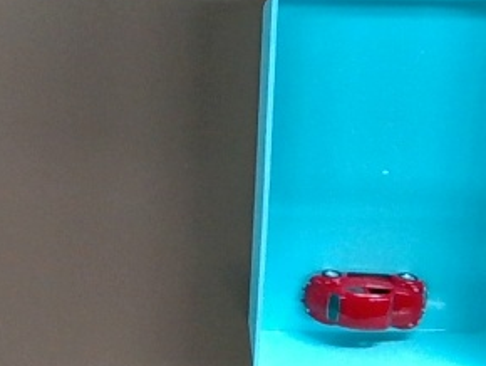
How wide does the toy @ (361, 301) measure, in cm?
Around 4.7 cm, I'd say.
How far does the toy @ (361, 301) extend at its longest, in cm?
About 10.0 cm.
